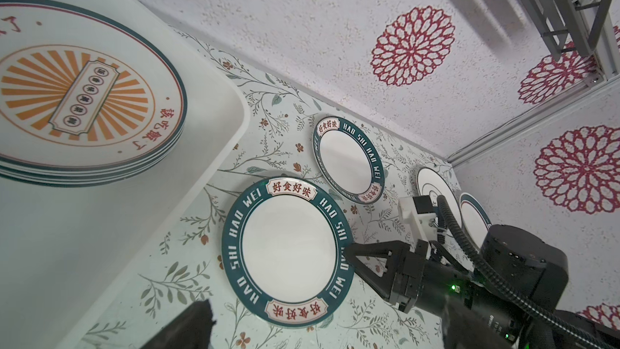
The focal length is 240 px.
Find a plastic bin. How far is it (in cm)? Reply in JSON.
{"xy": [231, 109], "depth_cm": 30.1}
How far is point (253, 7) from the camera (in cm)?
41.0
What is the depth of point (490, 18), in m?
0.47
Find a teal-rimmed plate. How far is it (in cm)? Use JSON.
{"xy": [288, 251], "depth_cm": 32.6}
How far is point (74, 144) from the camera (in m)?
0.21
